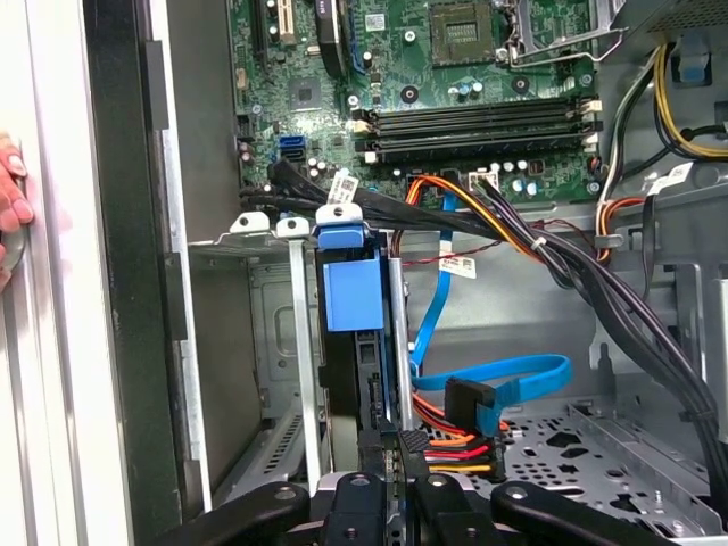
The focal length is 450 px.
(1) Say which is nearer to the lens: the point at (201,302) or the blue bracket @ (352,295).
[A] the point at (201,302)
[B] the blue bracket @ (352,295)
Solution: B
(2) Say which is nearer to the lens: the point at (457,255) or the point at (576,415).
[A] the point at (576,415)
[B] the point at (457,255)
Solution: B
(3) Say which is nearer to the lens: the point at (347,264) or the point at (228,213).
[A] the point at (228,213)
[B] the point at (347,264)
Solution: B
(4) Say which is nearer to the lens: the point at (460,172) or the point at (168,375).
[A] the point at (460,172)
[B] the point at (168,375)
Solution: B
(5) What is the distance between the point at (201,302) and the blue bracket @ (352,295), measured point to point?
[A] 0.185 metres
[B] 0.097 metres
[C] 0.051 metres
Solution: B
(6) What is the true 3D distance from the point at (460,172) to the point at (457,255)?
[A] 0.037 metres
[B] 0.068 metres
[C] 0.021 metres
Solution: B
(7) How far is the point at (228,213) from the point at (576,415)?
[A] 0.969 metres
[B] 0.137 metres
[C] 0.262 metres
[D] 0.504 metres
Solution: C
